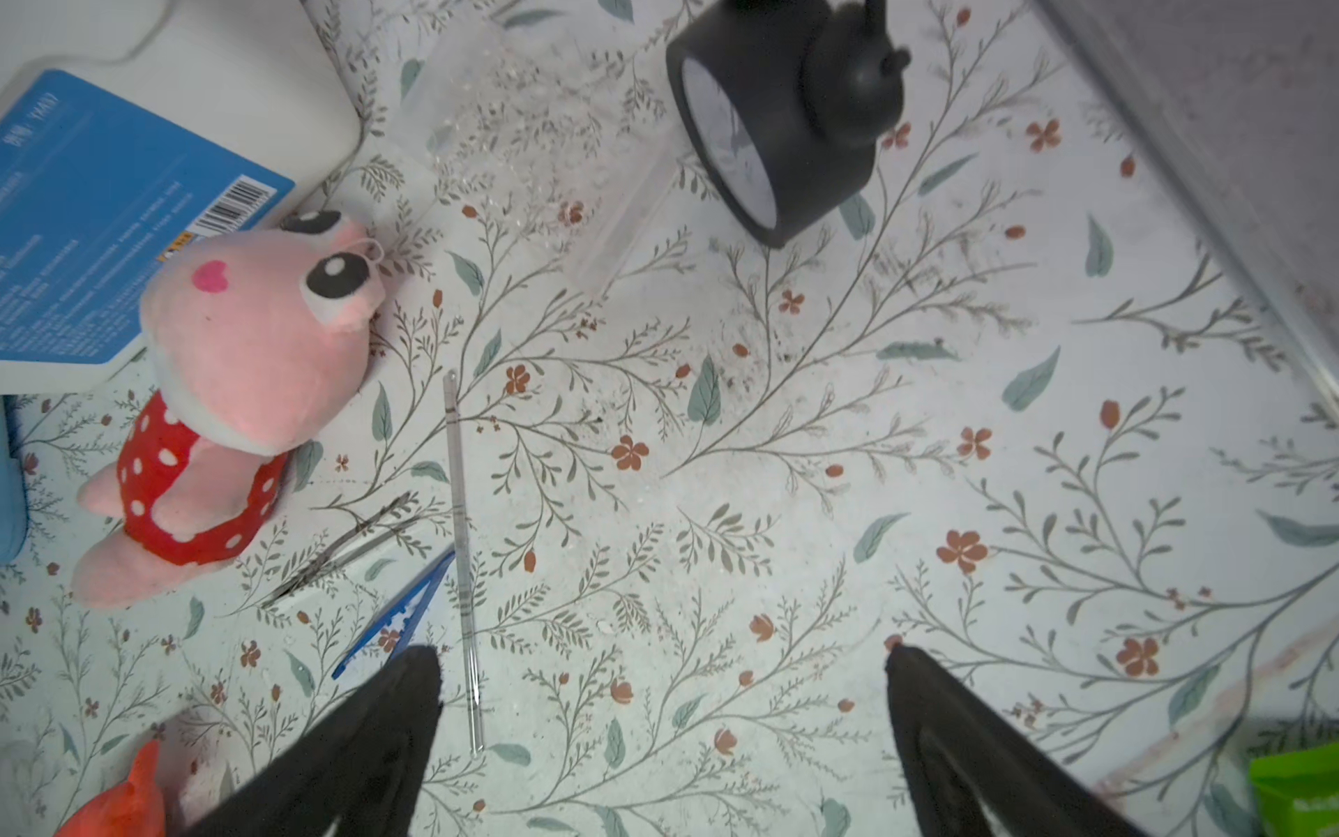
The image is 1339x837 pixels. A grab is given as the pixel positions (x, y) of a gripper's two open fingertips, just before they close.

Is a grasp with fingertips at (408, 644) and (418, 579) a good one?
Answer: No

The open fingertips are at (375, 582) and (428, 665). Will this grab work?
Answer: Yes

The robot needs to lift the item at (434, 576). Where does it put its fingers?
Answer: [[386, 581], [429, 655]]

